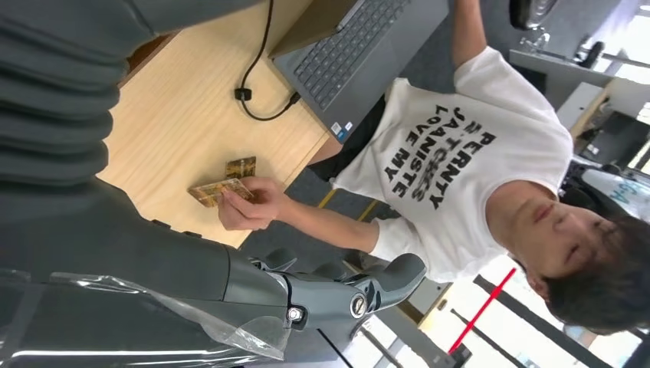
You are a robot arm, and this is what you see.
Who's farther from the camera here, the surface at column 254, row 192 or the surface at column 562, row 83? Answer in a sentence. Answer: I'd go with the surface at column 562, row 83.
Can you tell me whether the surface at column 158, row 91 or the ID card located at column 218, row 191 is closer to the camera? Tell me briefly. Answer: Going with the surface at column 158, row 91.
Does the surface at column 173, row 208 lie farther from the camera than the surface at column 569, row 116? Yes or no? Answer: no
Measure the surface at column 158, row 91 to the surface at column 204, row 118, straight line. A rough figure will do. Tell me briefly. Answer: Approximately 7 centimetres.
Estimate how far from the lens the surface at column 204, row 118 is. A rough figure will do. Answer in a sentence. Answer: The depth is 45 centimetres.
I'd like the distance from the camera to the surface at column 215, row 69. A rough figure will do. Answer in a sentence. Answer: It's about 43 centimetres away.
